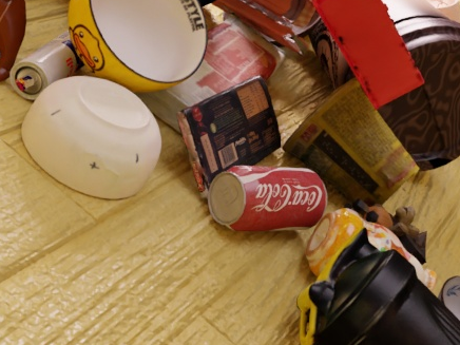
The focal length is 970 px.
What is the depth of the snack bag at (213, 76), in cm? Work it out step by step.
Endpoints: (163, 122), (258, 34)
True size ≈ 12.7 cm
Size in pixels = √((258 - 163)² + (122 - 34)²) = 129 px
Depth = focal length × true size / size in pixels = 970 × 12.7 / 129 = 95.5 cm
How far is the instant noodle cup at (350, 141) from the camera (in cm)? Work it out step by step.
Endpoints: (314, 110), (391, 195)
True size ≈ 11.0 cm
Size in pixels = √((391 - 314)² + (195 - 110)²) = 115 px
Depth = focal length × true size / size in pixels = 970 × 11.0 / 115 = 92.8 cm
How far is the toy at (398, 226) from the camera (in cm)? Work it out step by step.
Endpoints: (350, 203), (426, 261)
True size ≈ 8.6 cm
Size in pixels = √((426 - 350)² + (261 - 203)²) = 96 px
Depth = focal length × true size / size in pixels = 970 × 8.6 / 96 = 86.9 cm
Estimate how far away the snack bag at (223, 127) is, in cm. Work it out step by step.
Endpoints: (188, 155), (276, 116)
True size ≈ 8.6 cm
Size in pixels = √((276 - 188)² + (155 - 116)²) = 96 px
Depth = focal length × true size / size in pixels = 970 × 8.6 / 96 = 86.9 cm
